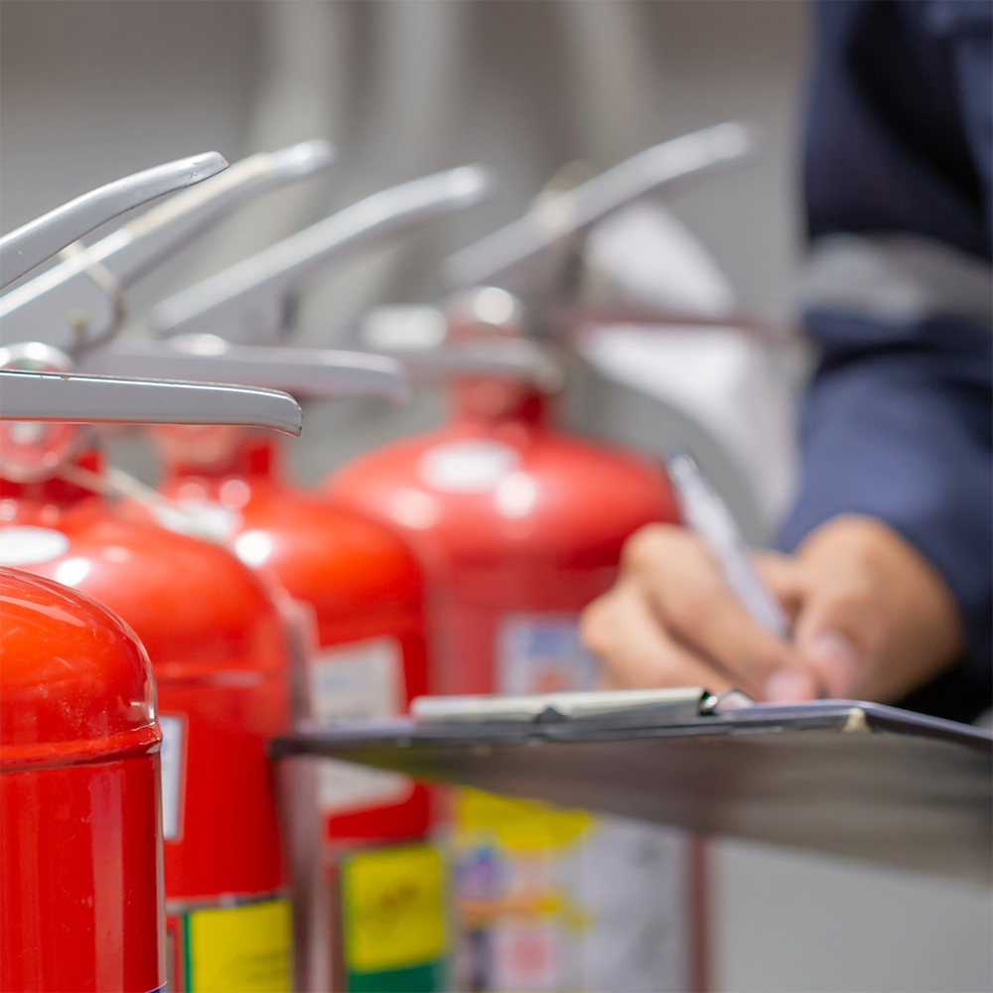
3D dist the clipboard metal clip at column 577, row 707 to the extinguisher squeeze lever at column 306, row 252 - 26 centimetres
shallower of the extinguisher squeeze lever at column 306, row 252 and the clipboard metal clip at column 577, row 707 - The clipboard metal clip
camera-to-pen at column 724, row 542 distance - 77 centimetres
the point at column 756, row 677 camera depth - 76 centimetres
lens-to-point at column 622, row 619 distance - 83 centimetres
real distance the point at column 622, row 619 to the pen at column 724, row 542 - 8 centimetres
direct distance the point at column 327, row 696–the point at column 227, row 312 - 15 centimetres
